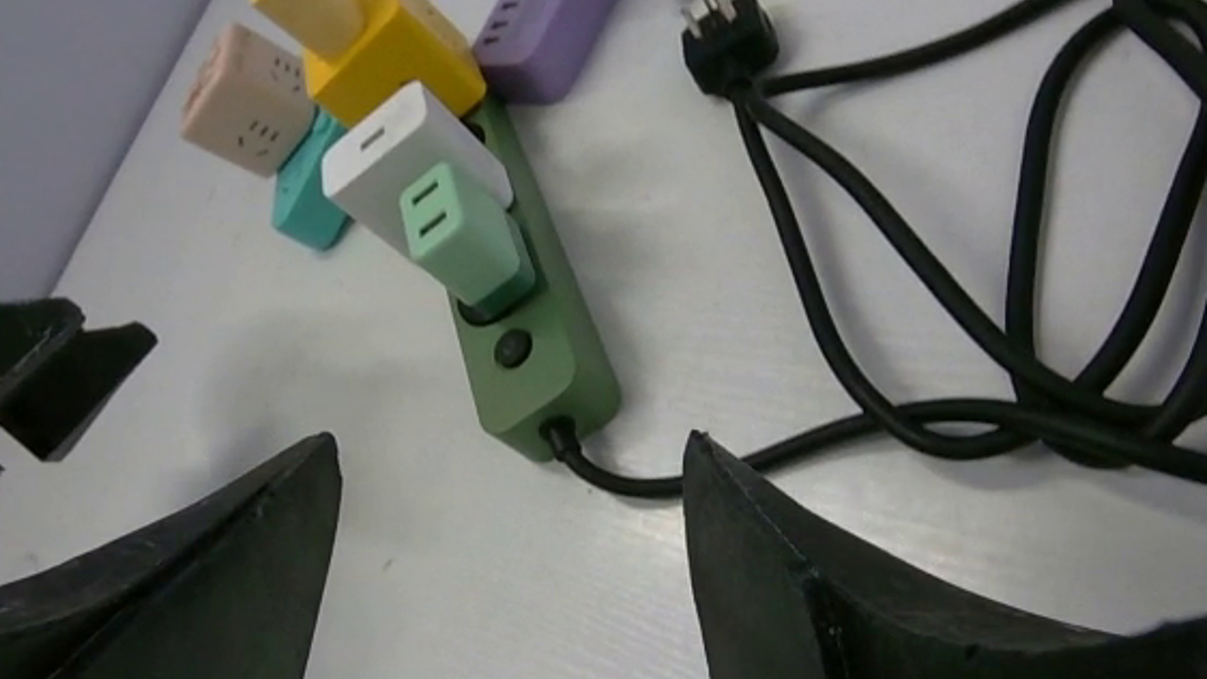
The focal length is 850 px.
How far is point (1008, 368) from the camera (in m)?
0.22
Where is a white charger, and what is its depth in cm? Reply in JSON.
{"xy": [413, 134], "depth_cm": 31.3}
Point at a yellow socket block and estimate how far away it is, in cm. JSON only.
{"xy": [406, 46], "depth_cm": 36.6}
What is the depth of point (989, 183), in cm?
26.3
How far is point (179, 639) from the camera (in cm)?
8.6
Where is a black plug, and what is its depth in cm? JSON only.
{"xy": [731, 41], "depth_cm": 32.8}
